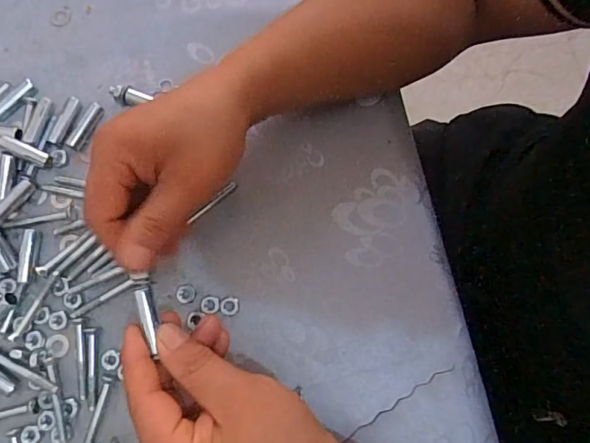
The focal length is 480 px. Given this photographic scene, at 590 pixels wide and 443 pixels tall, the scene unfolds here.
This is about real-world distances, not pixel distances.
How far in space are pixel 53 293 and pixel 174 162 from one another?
0.155 m

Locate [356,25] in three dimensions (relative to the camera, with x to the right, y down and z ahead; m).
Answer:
(0.041, -0.131, 0.319)

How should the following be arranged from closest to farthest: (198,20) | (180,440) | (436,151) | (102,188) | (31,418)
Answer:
(180,440), (102,188), (31,418), (198,20), (436,151)

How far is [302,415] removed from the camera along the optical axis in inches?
10.33

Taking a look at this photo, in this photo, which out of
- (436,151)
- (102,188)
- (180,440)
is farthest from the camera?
(436,151)

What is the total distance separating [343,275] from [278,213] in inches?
2.66

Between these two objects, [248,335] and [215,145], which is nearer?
[215,145]

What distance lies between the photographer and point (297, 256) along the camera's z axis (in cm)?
35.5

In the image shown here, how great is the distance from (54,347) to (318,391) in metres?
0.191

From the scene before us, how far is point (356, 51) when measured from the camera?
331 mm

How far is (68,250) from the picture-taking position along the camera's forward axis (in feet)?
1.158

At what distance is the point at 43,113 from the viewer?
370 millimetres

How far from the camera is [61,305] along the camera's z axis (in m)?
0.345

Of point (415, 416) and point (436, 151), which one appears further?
point (436, 151)

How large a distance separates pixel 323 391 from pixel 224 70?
0.224m

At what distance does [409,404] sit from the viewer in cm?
33.2

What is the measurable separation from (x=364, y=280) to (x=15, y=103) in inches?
11.87

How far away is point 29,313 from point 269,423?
0.670 ft

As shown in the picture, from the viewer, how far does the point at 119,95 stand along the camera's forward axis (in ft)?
1.218

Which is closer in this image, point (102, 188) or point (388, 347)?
point (102, 188)

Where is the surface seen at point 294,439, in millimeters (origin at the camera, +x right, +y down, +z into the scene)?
(0, 113, 248)

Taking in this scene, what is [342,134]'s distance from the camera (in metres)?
0.375

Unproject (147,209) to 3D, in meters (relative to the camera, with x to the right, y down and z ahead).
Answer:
(-0.083, -0.007, 0.269)
